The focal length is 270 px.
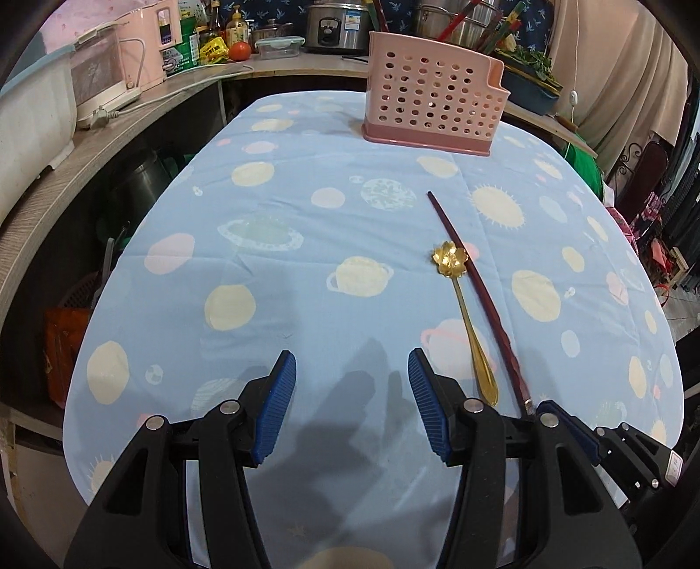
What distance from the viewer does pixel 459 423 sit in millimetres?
71

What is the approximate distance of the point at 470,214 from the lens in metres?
0.229

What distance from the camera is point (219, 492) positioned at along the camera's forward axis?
4.2cm

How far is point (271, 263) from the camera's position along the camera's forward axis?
0.180m

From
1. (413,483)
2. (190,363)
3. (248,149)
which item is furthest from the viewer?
(248,149)

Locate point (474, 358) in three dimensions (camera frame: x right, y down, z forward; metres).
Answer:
(0.076, 0.046, 0.149)

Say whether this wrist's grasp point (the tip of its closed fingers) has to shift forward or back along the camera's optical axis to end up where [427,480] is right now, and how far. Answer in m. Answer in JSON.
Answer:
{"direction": "back", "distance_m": 0.023}

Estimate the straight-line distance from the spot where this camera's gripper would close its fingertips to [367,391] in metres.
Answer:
0.025

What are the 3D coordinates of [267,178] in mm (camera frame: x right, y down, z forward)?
(-82, -102, 239)

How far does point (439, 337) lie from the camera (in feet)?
0.515

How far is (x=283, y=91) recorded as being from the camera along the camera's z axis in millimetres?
523

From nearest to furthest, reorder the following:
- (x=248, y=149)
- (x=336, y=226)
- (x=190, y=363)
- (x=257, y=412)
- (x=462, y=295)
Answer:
1. (x=257, y=412)
2. (x=190, y=363)
3. (x=462, y=295)
4. (x=336, y=226)
5. (x=248, y=149)

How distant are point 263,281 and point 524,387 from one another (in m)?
0.185

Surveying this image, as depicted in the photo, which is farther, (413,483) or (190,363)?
(190,363)

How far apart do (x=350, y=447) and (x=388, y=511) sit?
0.042 meters

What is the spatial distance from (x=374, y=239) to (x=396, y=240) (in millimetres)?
17

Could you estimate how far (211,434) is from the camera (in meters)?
0.061

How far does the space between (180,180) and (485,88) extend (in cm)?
37.4

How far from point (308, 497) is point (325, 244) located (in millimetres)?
164

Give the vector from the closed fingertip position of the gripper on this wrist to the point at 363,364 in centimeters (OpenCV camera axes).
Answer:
(0.7, 1.0, 1.4)

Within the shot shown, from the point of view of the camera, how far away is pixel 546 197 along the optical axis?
271 millimetres

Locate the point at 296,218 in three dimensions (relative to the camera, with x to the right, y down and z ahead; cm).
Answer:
(-4.3, -5.3, 20.8)

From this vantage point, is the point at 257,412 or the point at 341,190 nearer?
the point at 257,412

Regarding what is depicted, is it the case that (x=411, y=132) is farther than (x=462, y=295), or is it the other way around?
(x=411, y=132)

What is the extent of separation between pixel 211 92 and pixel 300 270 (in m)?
0.597

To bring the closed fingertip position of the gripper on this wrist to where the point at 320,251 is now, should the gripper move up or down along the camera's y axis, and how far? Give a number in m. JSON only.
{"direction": "up", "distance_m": 0.058}

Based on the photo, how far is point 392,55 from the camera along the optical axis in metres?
0.214
